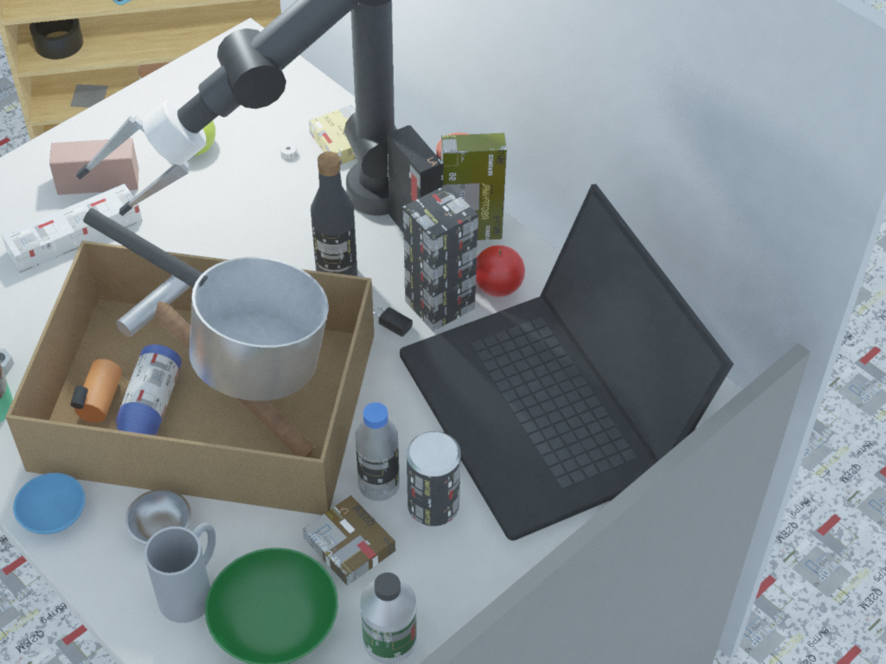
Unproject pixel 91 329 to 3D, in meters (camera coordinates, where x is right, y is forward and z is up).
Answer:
(-0.489, 2.100, 0.003)

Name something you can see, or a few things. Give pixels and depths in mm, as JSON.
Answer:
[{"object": "bowl", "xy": [157, 513], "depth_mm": 1910}, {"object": "gear", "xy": [288, 151], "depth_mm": 2307}]

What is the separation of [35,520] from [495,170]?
772 mm

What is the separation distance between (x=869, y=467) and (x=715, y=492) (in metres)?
1.042

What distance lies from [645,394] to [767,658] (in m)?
0.906

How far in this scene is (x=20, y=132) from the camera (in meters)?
3.476

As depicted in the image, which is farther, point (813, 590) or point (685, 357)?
point (813, 590)

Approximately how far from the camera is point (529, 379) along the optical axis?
2037 millimetres

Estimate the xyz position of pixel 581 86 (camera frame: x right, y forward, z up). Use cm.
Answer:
(19.0, 206.8, 33.7)

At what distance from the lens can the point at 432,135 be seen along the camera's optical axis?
2.439 metres

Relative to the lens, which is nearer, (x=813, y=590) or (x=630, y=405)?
(x=630, y=405)

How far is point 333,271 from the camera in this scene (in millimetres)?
2121

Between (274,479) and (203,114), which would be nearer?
(274,479)

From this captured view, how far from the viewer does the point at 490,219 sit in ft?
7.153

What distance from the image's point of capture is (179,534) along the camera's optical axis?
1780 mm

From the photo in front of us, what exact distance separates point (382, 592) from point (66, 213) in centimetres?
83.2

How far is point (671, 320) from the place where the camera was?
1.891 meters

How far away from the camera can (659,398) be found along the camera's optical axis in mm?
1930
